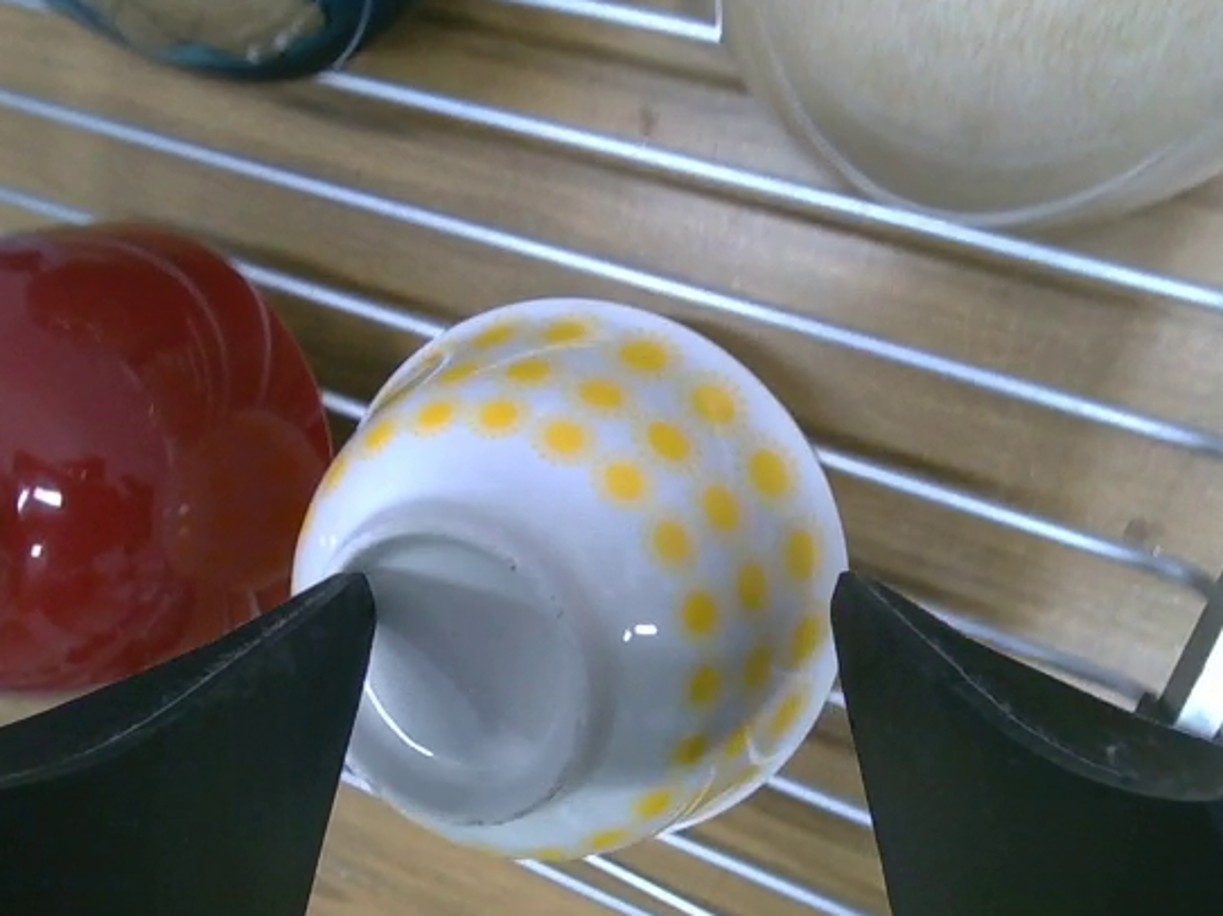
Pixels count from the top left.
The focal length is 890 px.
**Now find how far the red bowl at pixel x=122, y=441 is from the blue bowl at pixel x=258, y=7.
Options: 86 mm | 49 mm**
86 mm

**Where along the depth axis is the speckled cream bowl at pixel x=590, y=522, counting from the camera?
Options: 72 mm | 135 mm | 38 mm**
135 mm

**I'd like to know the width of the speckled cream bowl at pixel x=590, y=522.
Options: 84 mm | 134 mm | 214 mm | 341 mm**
84 mm

